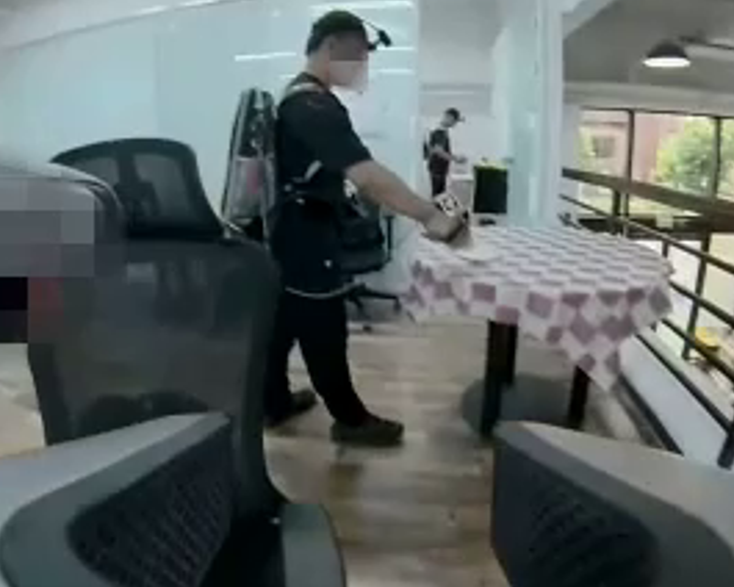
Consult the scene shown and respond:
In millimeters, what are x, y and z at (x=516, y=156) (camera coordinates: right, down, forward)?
(1300, -1161, 3375)

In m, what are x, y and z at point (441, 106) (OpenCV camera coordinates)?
(0.618, -1.520, 3.183)

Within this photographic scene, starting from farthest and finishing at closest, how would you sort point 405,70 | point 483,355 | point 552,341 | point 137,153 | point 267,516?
point 405,70 > point 483,355 > point 552,341 > point 267,516 > point 137,153

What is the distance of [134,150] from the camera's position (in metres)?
0.655

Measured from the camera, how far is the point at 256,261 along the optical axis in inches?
28.29

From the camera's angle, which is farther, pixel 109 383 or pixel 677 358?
pixel 677 358

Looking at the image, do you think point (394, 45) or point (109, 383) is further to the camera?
point (394, 45)

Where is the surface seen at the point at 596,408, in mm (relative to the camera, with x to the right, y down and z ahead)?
(1046, 553, 1799)

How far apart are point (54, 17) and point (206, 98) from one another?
1.941 meters

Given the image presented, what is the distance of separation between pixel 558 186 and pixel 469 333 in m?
1.305

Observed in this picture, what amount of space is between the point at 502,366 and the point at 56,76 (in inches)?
171.15

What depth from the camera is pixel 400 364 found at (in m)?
2.316

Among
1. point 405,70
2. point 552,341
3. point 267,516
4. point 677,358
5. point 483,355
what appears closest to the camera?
point 267,516

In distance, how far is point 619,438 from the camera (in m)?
1.590

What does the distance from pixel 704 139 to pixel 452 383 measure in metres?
6.004

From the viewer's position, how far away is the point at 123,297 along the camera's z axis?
0.702 metres

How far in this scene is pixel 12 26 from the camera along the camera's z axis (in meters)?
2.941

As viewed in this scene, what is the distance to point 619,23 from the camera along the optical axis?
3890 millimetres

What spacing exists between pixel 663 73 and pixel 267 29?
478.6cm

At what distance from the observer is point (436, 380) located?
7.048 feet

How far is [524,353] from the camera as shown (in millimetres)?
2326

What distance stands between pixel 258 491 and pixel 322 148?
3.167ft

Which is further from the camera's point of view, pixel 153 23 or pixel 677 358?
pixel 153 23
